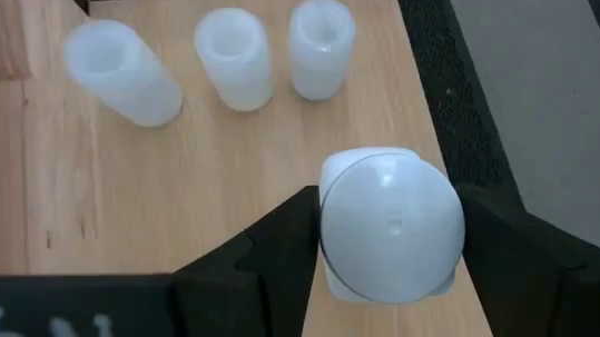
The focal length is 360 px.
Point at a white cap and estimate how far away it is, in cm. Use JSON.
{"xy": [391, 208], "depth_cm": 8.7}
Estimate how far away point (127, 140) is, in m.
0.20
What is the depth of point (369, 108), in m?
0.23
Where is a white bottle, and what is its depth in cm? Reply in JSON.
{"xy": [115, 66], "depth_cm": 15.2}
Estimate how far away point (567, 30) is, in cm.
108.6
